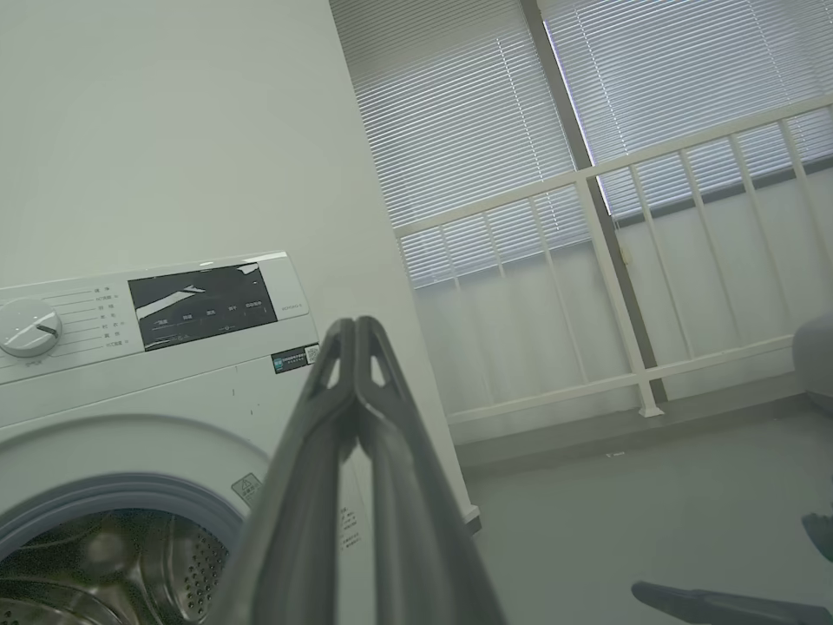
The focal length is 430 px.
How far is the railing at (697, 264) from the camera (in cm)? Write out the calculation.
Physical span ≈ 89.9 cm
Edge pixels: (661, 143), (727, 361)
Span in pixels = √((727 - 661)² + (361 - 143)²) = 228 px
Distance = focal length × physical span / span in pixels = 430 × 89.9 / 228 = 169.5 cm
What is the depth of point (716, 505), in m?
1.044
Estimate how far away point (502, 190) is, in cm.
184.9
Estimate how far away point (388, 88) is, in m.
1.932
